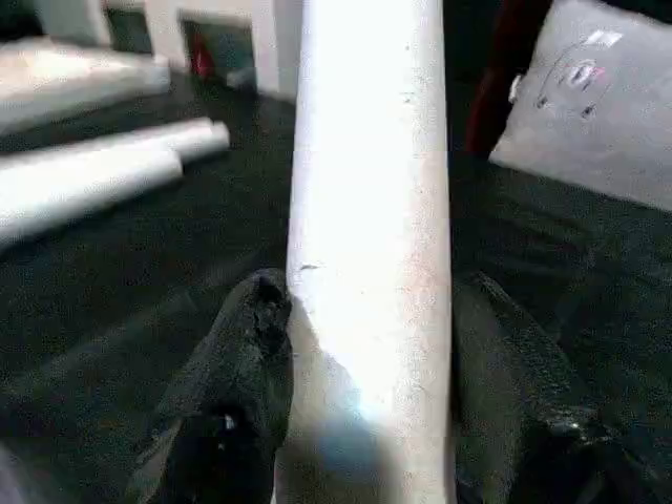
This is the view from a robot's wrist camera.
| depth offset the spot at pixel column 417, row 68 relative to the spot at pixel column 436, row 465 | 2.3 cm. |
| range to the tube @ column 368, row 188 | 9.5 cm. |
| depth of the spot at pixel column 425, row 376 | 8.6 cm. |
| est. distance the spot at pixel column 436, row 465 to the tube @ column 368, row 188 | 6.0 cm. |
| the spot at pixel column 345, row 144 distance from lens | 9.9 cm. |
